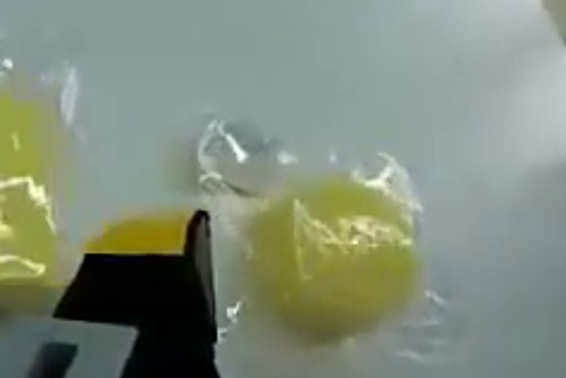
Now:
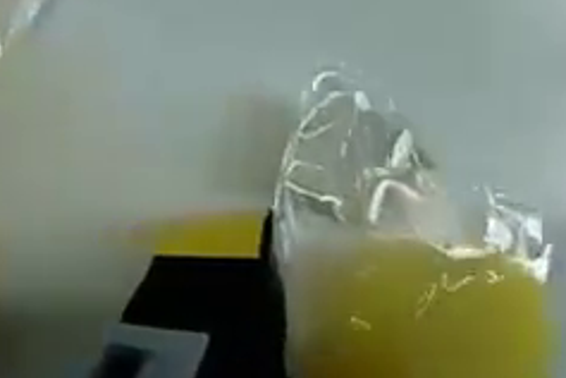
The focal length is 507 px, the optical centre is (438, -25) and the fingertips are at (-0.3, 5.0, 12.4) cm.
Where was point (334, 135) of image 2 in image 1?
[233, 151]
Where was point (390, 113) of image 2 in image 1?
[267, 132]
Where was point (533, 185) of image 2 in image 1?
[427, 158]
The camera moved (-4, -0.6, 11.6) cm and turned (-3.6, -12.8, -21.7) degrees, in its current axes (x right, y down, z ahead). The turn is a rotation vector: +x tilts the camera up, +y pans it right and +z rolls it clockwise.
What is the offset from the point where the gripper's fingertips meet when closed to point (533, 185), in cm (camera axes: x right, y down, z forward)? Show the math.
In image 1: (427, 158)
Lens distortion: too large to triangulate
Estimated depth ≈ 22.5 cm
Right of the camera ≈ 4.6 cm
Down from the camera ≈ 10.0 cm
Offset = (right, down, depth) − fingertips = (4.6, 10.0, 22.5) − (-0.3, 5.0, 12.4) = (4.9, 5.0, 10.1) cm
Is that point where the fingertips would close? no
